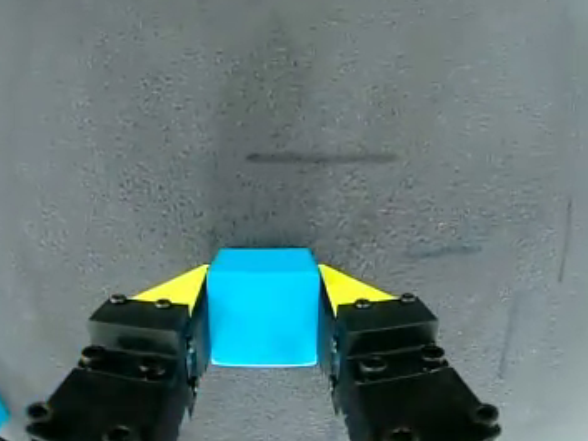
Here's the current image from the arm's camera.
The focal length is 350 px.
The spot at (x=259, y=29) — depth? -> Approx. 0.110 metres.
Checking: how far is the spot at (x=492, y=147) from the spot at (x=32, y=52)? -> Approx. 0.193 metres.
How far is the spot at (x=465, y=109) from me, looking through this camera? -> Approx. 0.121 metres.
